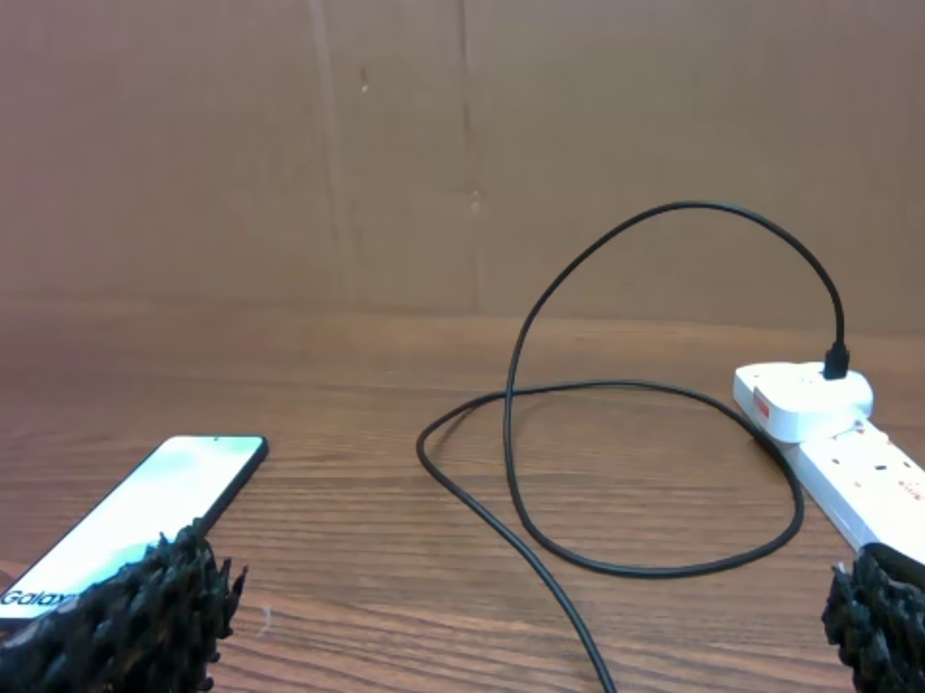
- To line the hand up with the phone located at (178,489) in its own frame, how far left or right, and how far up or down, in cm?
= 23 left, 17 down
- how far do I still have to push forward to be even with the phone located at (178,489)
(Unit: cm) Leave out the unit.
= 24
